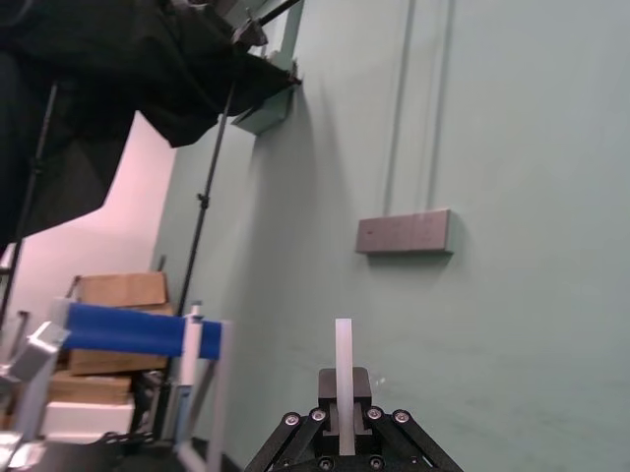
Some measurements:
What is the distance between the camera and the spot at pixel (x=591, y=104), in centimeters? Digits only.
65.6
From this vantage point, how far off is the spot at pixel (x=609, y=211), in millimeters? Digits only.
600
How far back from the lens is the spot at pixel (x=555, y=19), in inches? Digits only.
29.1
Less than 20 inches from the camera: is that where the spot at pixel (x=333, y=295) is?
No.
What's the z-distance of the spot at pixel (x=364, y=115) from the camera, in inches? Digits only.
44.5
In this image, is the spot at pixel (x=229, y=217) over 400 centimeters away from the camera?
No.
